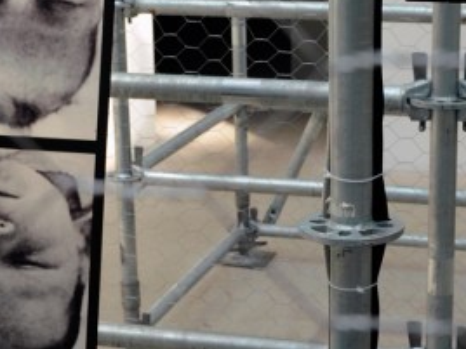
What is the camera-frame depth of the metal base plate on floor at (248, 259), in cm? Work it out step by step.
Edges: (224, 256), (272, 260)
True size across the view ≈ 12.7 cm
Apparent size = sqrt((272 - 224)^2 + (260 - 256)^2) = 48 px
Focal length ≈ 1130 px
Depth = focal length * true size / apparent size = 1130 * 12.7 / 48 = 299.0 cm
